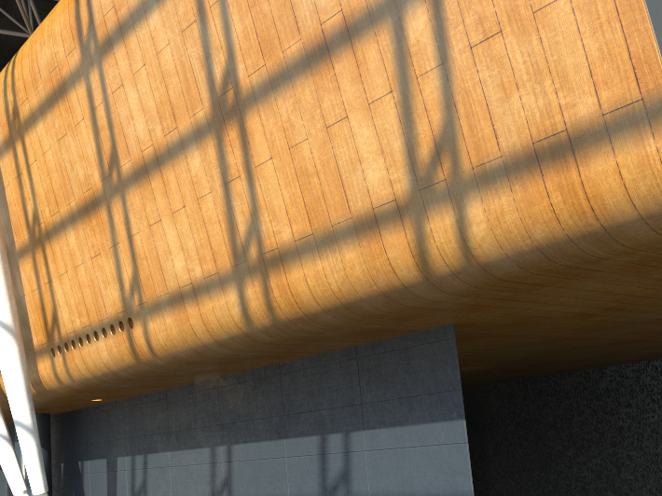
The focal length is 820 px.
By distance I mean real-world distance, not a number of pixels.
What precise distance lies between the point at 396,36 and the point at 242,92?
2.11 m

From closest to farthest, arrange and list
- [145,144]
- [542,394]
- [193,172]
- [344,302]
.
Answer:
[344,302]
[193,172]
[145,144]
[542,394]

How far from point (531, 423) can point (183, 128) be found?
1438cm

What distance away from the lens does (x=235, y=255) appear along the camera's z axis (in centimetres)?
897

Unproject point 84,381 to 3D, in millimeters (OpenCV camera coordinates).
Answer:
(-3830, 2073, 12531)

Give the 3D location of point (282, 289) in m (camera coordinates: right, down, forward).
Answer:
(-0.50, 0.43, 8.47)

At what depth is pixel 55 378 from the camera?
42.8 ft

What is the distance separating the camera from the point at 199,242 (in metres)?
9.43

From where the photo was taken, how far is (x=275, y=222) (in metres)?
8.40

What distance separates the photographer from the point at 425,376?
9325 mm

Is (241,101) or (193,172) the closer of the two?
(241,101)

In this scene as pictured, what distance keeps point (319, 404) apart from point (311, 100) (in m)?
4.52

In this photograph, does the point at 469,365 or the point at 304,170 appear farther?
the point at 469,365

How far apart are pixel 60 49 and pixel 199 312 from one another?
4.22 metres

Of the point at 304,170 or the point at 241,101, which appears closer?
the point at 304,170

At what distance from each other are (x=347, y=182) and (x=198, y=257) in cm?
265

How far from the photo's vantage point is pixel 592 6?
5.68 meters

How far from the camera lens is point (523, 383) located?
68.7 ft

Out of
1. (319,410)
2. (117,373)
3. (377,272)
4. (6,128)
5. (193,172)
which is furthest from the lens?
(6,128)

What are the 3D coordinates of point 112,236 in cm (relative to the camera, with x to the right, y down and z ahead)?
(-291, -15, 1088)

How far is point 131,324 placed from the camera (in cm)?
1096

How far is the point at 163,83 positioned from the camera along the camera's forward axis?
945cm

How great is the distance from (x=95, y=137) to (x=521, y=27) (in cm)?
645
